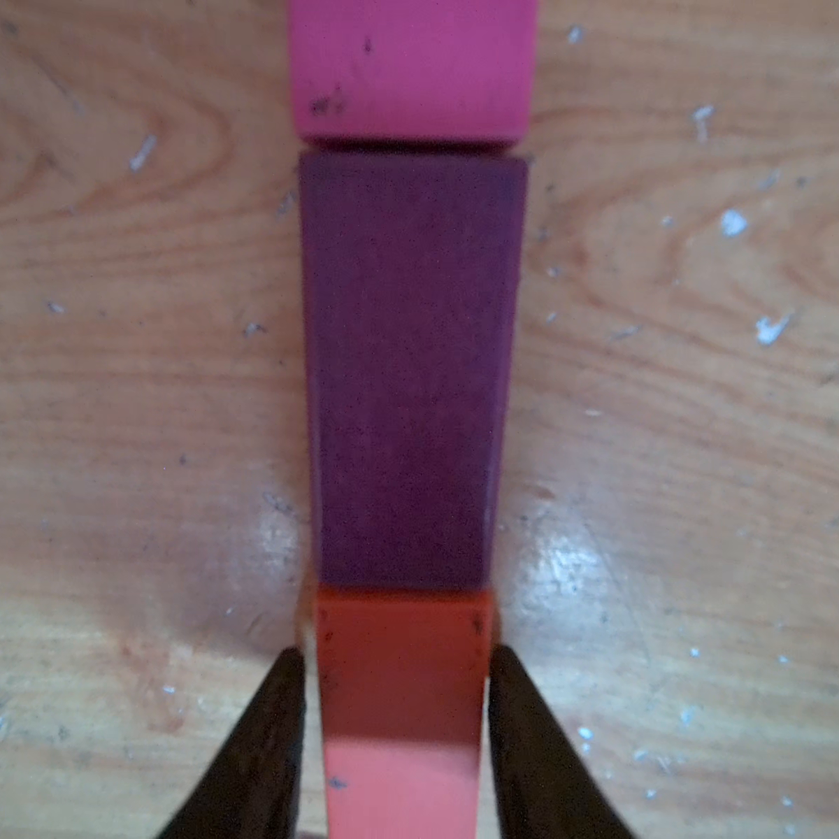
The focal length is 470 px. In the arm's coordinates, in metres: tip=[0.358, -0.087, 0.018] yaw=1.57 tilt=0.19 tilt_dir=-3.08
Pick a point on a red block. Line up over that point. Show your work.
Red block: pixel (398, 698)
Going straight down, the gripper lands at: (395, 671)
Gap right in the image ~ 0.001 m
Gap up in the image ~ 0.008 m (as if seen from straight overhead; perspective puts the point's pixel below the landing spot)
Image right, in the arm's axes = (cos(yaw), sin(yaw)) = (cos(1.57), sin(1.57)) = (0.001, 1.000)
Image up, in the arm's axes = (-sin(yaw), cos(yaw)) = (-1.000, 0.001)
Move = gap right * image right + gap up * image up = 0.001 * (0.001, 1.000) + 0.008 * (-1.000, 0.001) = (-0.008, 0.001) m
Target = tip + move = (0.358, -0.087) + (-0.008, 0.001) = (0.350, -0.086) m
Distance to move = sqrt((-0.008)**2 + 0.001**2) = 0.008 m
Lined up already (within 0.02 m)? 0.008 < 0.02, so yes
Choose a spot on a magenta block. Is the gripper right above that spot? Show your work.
Magenta block: pixel (410, 65)
Going straight down, the gripper lands at: (395, 671)
Gap right in the image ~ 0.003 m
Gap up in the image ~ 0.096 m
Image right, in the arm's axes = (cos(yaw), sin(yaw)) = (cos(1.57), sin(1.57)) = (0.001, 1.000)
Image up, in the arm's axes = (-sin(yaw), cos(yaw)) = (-1.000, 0.001)
Move = gap right * image right + gap up * image up = 0.003 * (0.001, 1.000) + 0.096 * (-1.000, 0.001) = (-0.096, 0.003) m
Target = tip + move = (0.358, -0.087) + (-0.096, 0.003) = (0.262, -0.084) m
Distance to move = sqrt((-0.096)**2 + 0.003**2) = 0.096 m
Lined up (within 0.02 m)? 0.096 >= 0.02, so no
